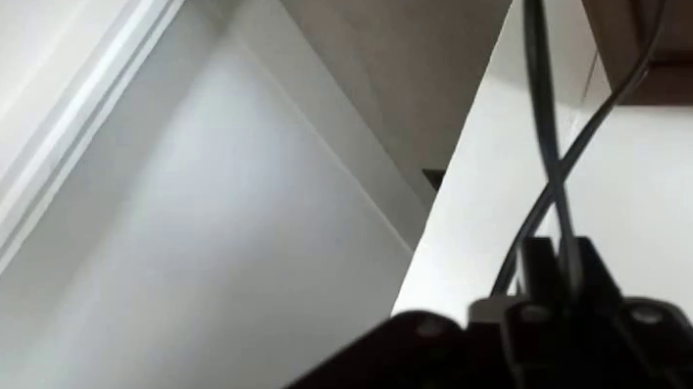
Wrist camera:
distance from camera to the spot at pixel (359, 287): 2.33 m
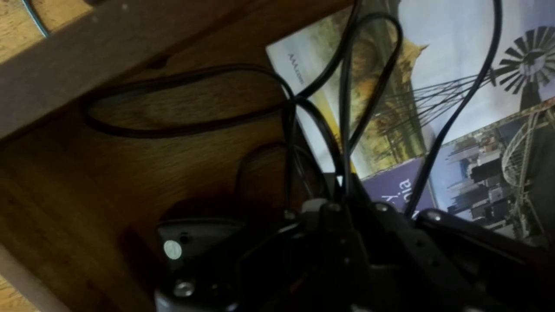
distance from camera to the spot at pixel (403, 40): 0.17 m
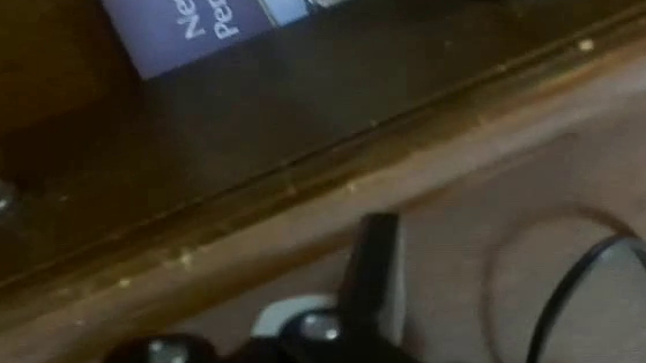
distance from camera to the spot at pixel (513, 327): 0.25 m
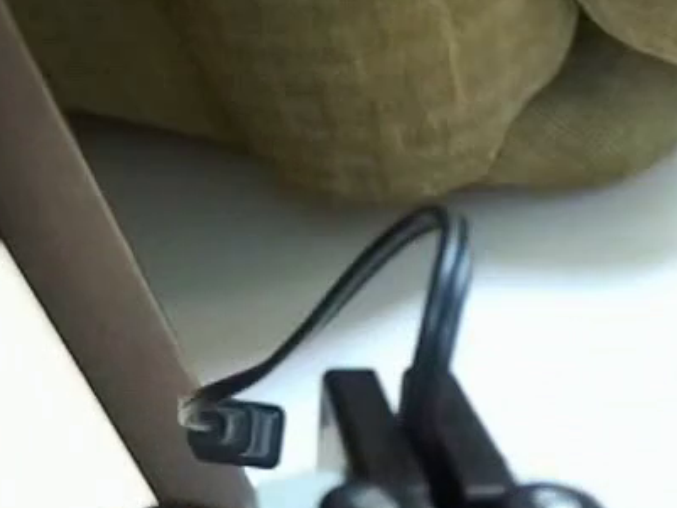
distance from camera to the spot at pixel (27, 7): 0.73 m
